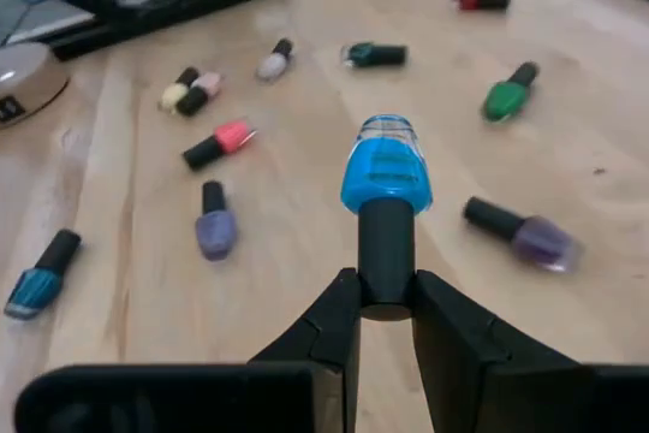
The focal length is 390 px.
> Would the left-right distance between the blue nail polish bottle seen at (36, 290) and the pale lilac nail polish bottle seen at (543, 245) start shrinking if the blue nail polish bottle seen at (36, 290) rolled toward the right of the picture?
yes
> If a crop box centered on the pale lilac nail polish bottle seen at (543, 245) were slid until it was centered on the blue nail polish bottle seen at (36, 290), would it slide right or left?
left
